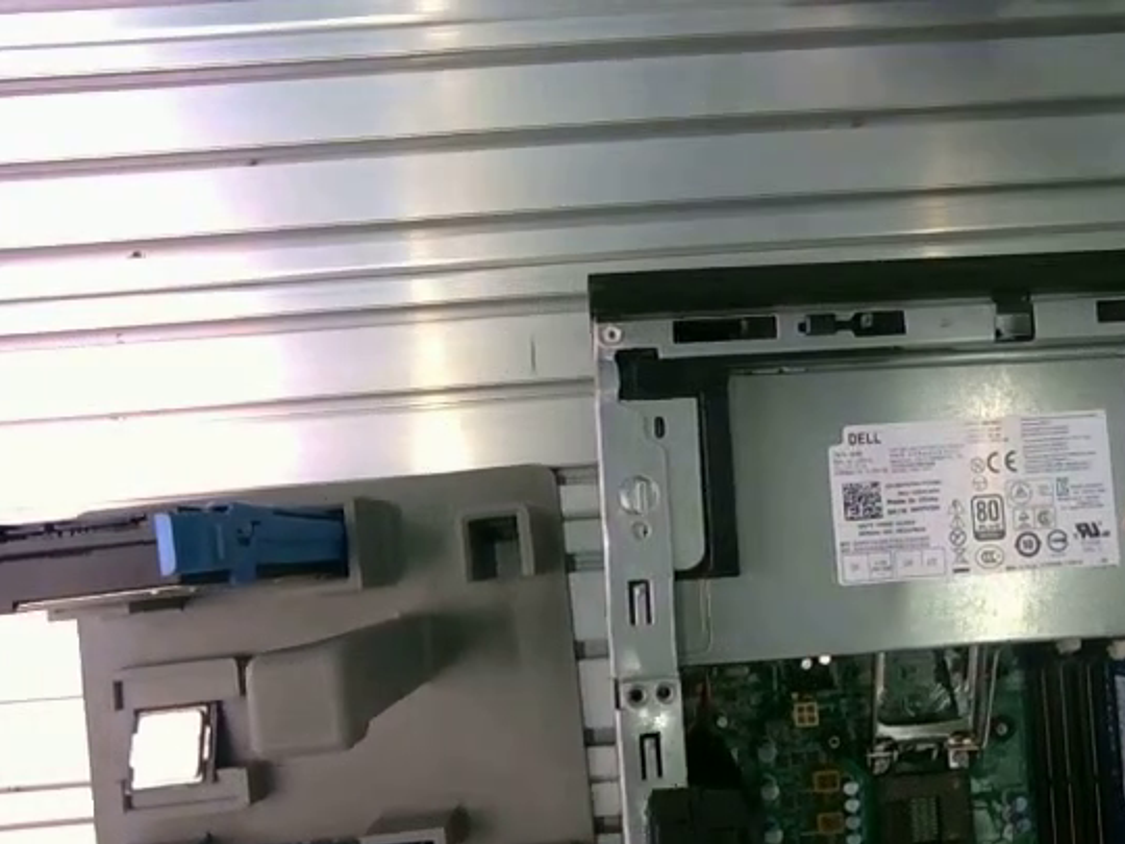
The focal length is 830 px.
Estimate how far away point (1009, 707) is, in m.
0.363
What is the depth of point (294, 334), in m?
0.381
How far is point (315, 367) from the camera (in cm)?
38.1
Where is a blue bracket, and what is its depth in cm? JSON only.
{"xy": [238, 542], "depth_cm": 24.2}
